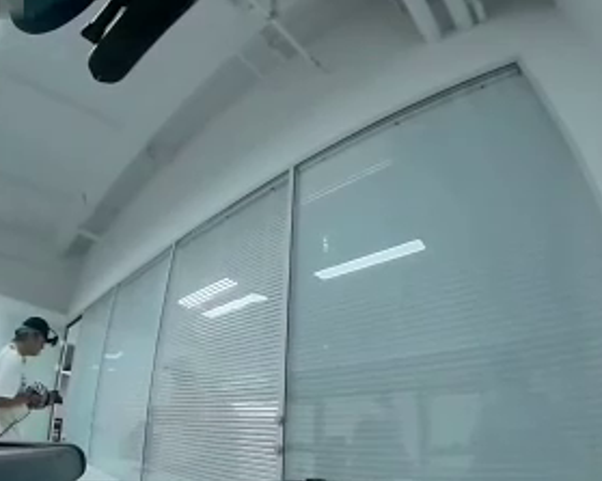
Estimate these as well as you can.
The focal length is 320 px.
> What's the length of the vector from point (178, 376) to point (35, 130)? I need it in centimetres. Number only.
259.2
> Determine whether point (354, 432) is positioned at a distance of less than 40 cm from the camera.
No.
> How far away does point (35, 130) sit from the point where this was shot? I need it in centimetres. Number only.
249.4
